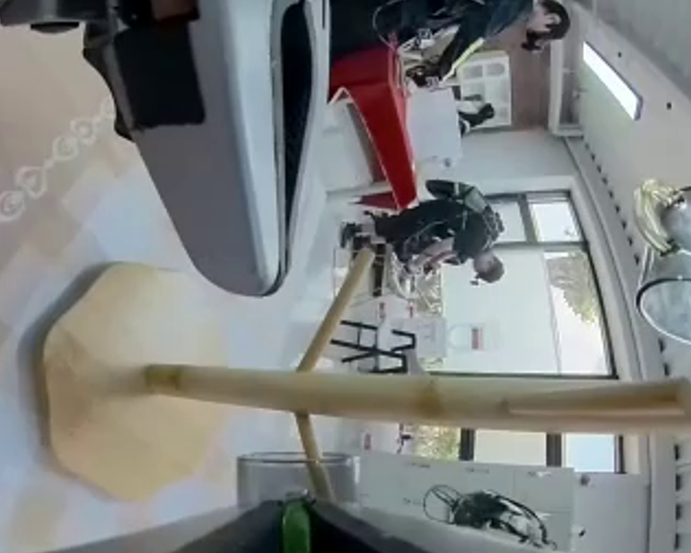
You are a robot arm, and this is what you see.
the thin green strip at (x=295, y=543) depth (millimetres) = 81
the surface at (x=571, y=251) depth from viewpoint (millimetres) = 3781
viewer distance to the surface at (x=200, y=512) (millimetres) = 216
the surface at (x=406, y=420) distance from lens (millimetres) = 127
